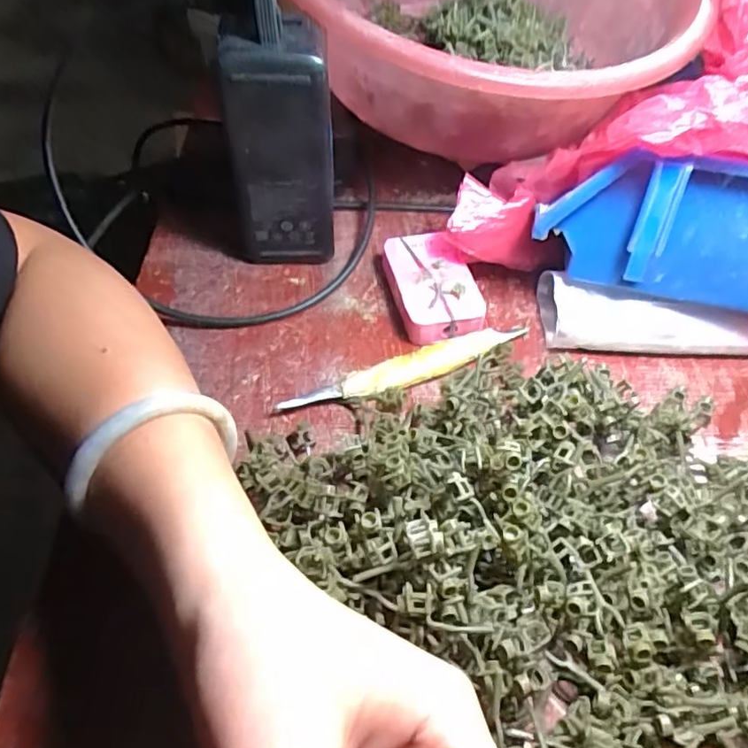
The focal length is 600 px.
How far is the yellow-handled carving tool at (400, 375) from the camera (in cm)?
33.0
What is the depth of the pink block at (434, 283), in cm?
35.8
